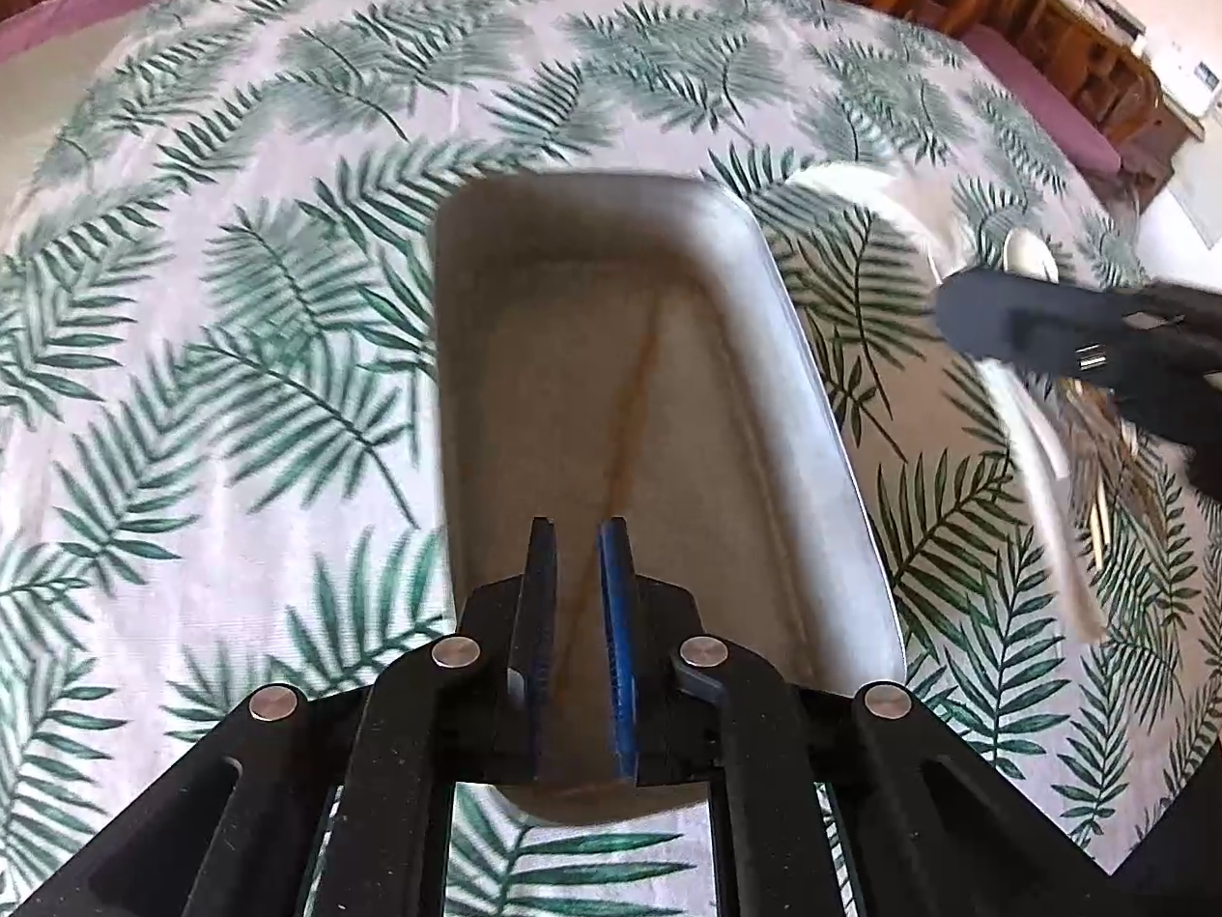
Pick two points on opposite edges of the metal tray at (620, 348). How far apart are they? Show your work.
Actual size ≈ 13.5 cm
Opposite edges: (447, 527), (835, 426)
Size in pixels = sqrt((835 - 447)^2 + (527 - 426)^2) = 401 px
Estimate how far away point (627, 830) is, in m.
0.152
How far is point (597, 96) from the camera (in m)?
0.335
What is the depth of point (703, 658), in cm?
7.9
